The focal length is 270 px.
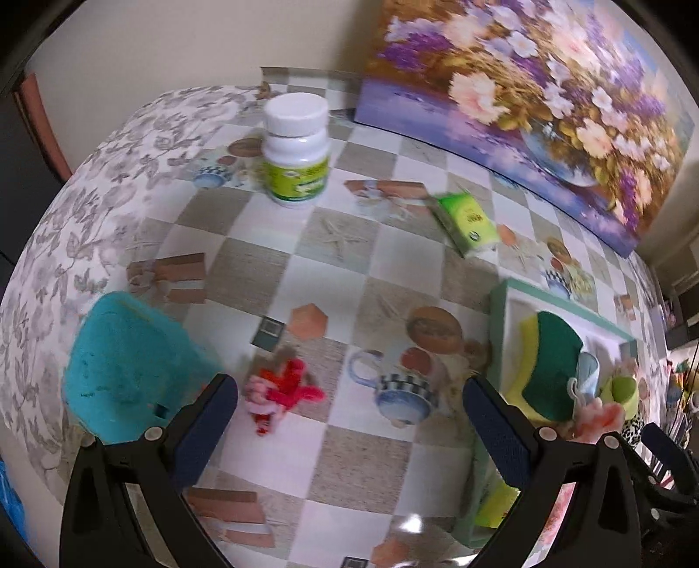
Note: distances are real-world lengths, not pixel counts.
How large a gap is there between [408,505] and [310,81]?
1.761 ft

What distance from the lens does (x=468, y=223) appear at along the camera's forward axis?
0.777ft

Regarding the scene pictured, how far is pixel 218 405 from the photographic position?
8.6cm

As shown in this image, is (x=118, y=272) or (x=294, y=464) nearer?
(x=294, y=464)

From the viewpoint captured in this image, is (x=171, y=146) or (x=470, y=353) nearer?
(x=470, y=353)

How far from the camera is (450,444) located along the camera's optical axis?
0.588 ft

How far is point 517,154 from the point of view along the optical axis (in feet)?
0.95

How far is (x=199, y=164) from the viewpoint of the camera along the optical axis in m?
0.26

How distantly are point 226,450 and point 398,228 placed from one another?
0.24 meters

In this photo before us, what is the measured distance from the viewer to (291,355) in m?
0.19

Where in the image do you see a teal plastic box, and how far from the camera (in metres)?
(127, 367), 0.091 metres

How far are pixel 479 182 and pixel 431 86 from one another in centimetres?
14.8

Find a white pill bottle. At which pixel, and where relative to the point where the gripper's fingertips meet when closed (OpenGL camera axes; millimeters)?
(297, 149), offset (-39, 151, -50)

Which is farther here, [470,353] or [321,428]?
[470,353]

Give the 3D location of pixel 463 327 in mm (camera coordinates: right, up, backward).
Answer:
(101, -23, -220)

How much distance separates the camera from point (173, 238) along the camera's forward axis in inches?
8.59

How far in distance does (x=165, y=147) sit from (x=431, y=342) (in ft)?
1.39

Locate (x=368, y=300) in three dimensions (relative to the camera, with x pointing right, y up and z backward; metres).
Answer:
(0.016, 0.000, -0.218)

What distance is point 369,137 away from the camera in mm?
310
